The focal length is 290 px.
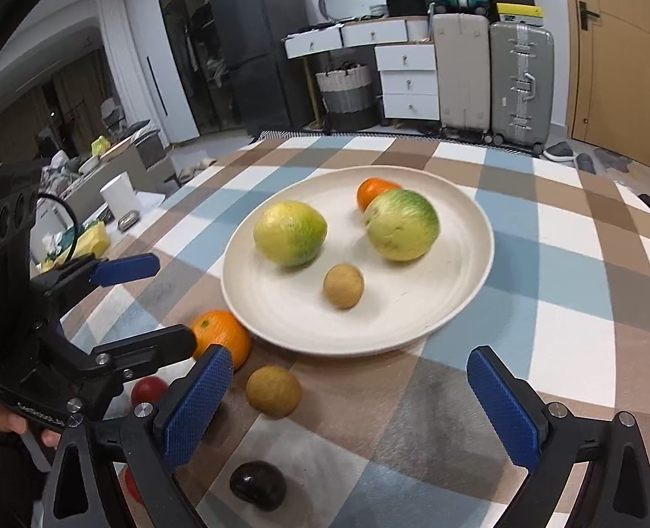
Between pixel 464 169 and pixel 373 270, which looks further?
pixel 464 169

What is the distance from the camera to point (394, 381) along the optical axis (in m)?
0.142

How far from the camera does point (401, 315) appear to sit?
16.9 centimetres

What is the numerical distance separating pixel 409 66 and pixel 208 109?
1.920 m

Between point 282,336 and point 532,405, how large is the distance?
0.445 feet

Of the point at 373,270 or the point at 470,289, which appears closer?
the point at 470,289

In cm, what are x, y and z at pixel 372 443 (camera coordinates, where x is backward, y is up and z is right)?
(-12.0, -8.9, 2.2)

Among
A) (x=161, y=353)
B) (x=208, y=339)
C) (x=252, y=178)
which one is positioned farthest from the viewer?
(x=252, y=178)

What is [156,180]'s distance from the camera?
1461 mm

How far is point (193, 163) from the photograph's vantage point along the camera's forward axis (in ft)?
6.923

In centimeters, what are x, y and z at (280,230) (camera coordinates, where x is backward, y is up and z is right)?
(-19.4, 2.3, -3.0)

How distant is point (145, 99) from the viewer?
2388 millimetres

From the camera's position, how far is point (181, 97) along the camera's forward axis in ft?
7.472

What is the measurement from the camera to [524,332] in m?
0.137

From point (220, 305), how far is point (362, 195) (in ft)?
0.468

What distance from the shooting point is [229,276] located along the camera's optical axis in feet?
0.650

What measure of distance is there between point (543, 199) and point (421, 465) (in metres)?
0.264

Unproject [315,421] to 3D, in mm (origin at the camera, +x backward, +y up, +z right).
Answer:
(-135, -84, -7)

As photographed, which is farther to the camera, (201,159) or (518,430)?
(201,159)

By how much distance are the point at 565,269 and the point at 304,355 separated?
19.9 cm

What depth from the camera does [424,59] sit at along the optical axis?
3.818ft

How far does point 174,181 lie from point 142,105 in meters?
1.870

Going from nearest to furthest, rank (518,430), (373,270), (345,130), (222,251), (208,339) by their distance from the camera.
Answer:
1. (518,430)
2. (208,339)
3. (373,270)
4. (222,251)
5. (345,130)
